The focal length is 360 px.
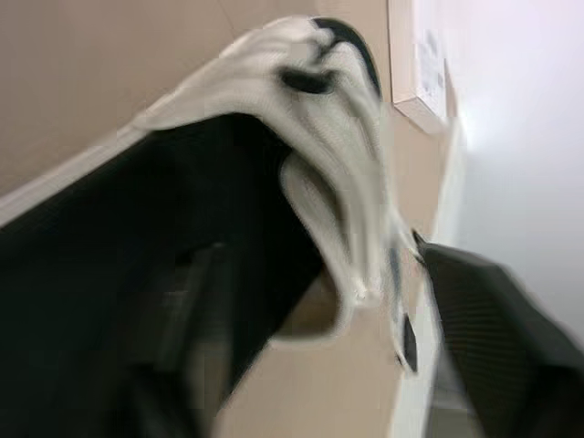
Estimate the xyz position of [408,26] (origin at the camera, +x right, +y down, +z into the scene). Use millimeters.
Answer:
(105, -176, 322)

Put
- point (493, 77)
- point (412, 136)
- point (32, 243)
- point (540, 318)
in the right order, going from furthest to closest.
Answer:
point (493, 77), point (412, 136), point (32, 243), point (540, 318)

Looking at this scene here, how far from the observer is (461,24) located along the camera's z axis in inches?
17.93

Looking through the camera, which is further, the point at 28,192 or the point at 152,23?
the point at 152,23

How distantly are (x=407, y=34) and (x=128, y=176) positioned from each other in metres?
0.307

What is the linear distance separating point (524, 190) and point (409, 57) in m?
0.396

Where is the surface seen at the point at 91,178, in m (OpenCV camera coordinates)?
(-0.059, -0.012, 0.104)

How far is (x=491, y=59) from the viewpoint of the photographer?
47.2 centimetres

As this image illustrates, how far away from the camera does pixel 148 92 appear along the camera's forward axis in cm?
12.1

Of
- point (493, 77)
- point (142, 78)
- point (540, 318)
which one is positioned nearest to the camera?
point (540, 318)

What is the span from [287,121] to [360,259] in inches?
2.10

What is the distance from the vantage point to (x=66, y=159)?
10.1 cm

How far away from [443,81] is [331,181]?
13.56 inches

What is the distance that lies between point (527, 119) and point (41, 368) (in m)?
0.607

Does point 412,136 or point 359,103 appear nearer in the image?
point 359,103

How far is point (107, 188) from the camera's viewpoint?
0.339ft

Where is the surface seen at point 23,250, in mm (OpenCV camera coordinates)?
(-68, 8, 89)

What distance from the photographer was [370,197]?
0.125 m

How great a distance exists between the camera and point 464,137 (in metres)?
0.546

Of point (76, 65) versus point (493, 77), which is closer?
point (76, 65)

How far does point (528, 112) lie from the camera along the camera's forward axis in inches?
19.71

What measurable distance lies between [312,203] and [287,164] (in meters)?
0.015

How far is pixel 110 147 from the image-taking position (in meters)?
0.110
